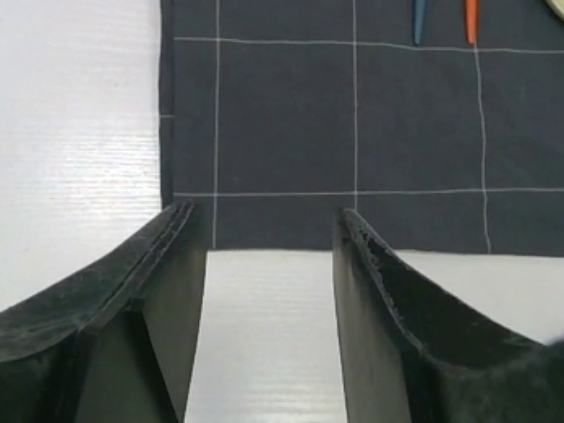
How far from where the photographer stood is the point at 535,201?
1.360 feet

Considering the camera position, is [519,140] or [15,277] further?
[519,140]

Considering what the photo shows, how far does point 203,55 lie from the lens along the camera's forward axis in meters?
0.387

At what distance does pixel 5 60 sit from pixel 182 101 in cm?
10.9

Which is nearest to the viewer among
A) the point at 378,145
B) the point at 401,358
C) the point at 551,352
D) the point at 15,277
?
the point at 551,352

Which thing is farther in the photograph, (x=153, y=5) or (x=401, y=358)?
(x=153, y=5)

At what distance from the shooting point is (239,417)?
0.383 meters

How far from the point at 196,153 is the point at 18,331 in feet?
1.030

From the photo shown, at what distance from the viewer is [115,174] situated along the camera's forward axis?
15.01 inches

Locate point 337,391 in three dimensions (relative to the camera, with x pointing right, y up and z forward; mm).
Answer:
(34, -107, 391)

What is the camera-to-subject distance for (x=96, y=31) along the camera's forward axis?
384 millimetres

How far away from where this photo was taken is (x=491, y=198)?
1.345ft

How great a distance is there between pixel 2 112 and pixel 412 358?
0.367m

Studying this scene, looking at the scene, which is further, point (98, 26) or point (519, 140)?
point (519, 140)

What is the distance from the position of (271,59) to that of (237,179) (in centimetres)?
7.9

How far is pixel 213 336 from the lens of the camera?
38.4cm

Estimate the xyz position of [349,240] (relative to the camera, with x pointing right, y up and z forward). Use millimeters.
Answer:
(12, -5, 119)

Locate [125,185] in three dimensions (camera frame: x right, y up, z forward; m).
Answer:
(-0.094, 0.016, 0.382)

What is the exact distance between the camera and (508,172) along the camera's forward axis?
41.3 centimetres

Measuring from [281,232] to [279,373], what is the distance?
0.083 m

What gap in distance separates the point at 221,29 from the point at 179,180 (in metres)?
0.098

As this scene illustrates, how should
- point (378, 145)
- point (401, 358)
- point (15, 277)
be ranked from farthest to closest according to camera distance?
1. point (378, 145)
2. point (15, 277)
3. point (401, 358)

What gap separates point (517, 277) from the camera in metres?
0.411
